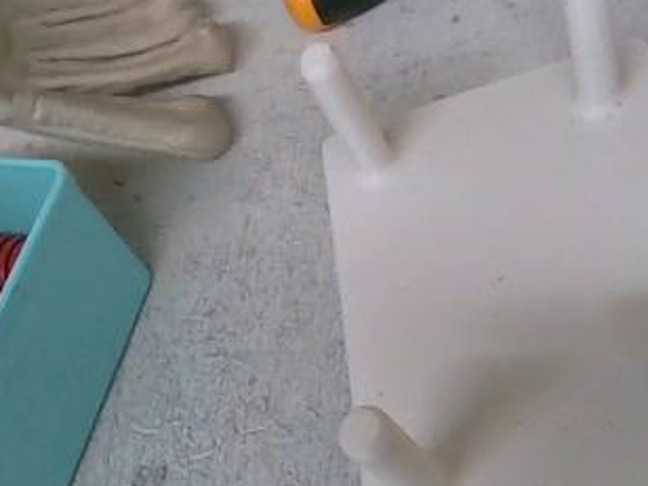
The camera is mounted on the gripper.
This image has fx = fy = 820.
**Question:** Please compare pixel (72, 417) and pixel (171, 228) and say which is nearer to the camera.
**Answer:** Pixel (72, 417) is closer.

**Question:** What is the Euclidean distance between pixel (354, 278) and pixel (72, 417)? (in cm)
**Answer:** I'd say 11.5cm.

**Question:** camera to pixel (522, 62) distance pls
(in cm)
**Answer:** It's roughly 31.9cm from the lens.

